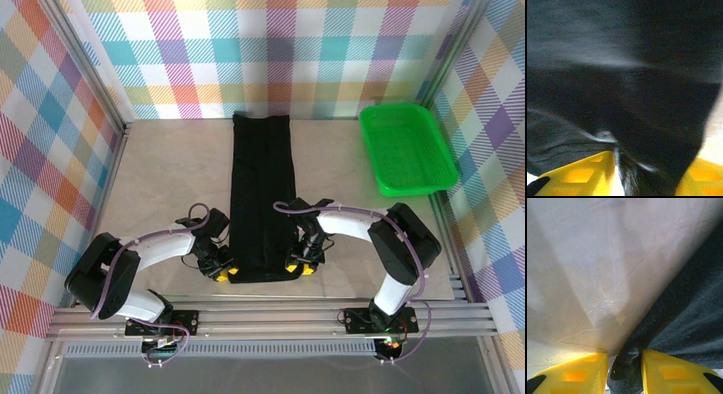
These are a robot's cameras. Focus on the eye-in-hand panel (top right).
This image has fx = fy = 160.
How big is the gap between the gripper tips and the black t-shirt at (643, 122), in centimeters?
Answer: About 3.0 centimeters
